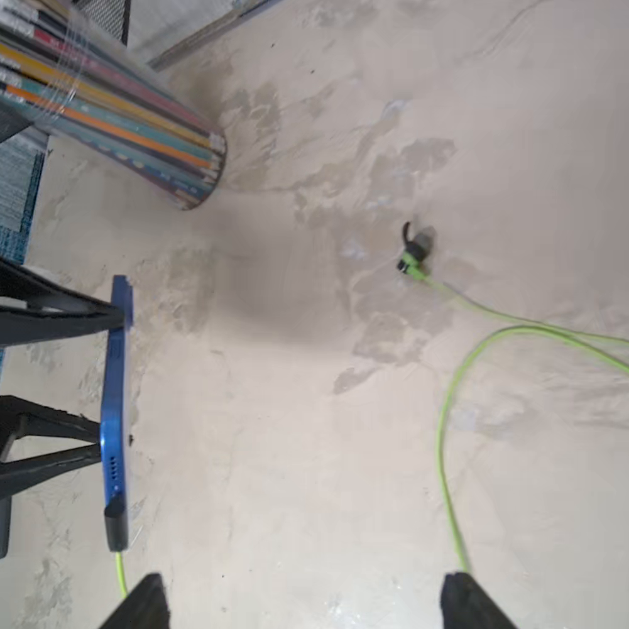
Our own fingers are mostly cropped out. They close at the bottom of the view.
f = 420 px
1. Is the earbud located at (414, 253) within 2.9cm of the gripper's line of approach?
no
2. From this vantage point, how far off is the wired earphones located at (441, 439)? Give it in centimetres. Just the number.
25.4
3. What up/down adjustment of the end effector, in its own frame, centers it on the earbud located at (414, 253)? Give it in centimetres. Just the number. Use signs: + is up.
2.5
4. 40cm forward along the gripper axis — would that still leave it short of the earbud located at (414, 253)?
no
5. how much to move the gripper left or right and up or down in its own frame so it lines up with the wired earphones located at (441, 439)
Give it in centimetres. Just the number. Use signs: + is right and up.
[8.0, -6.4]
